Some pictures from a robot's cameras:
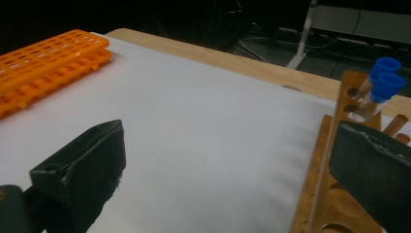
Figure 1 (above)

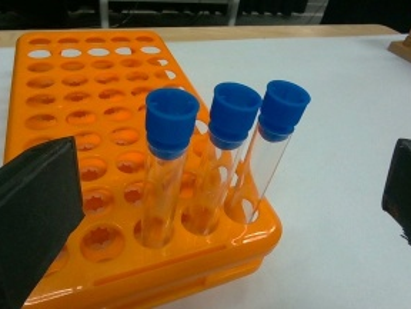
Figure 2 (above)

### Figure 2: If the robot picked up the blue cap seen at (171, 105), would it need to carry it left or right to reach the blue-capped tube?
right

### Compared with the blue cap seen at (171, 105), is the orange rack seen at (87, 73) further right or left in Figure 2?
left

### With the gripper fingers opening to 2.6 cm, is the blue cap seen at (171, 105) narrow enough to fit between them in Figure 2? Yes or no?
yes

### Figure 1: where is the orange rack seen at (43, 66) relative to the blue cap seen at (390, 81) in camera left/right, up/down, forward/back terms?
41.3 cm left, 5.9 cm up, 20.0 cm forward

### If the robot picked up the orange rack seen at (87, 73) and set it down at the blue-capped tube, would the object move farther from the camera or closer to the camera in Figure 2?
closer

